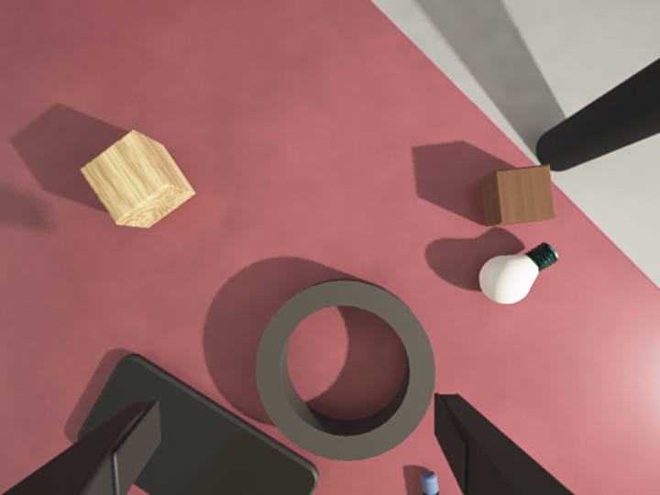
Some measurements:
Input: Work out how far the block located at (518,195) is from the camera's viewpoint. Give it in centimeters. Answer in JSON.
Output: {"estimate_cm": 23.6}
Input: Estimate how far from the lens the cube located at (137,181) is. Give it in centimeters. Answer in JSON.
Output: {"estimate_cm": 24.4}
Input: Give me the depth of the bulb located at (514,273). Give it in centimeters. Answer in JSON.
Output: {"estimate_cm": 23.8}
